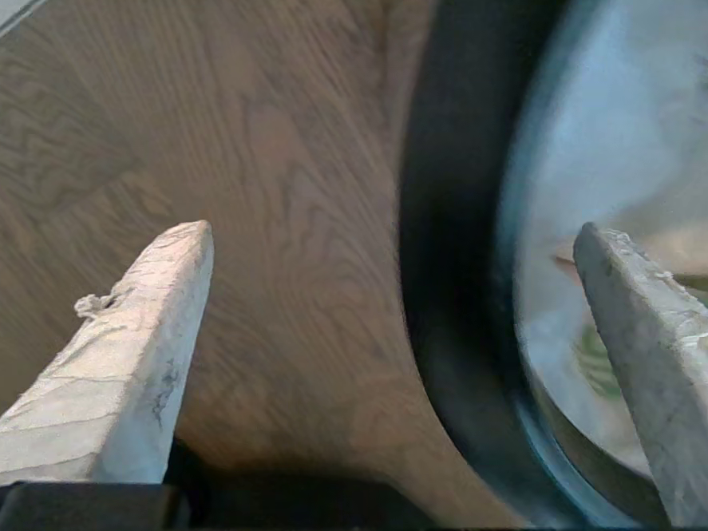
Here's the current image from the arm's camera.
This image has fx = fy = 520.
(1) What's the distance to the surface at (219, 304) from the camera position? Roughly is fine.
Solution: 0.51m, roughly.
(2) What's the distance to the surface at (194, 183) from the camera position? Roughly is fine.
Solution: 0.46m, roughly.
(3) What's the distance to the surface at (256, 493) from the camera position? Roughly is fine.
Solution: 0.58m, roughly.
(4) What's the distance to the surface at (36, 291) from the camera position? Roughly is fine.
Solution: 0.53m, roughly.
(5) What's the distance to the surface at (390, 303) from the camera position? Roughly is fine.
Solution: 0.50m, roughly.
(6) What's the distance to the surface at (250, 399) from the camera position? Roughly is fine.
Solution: 0.57m, roughly.
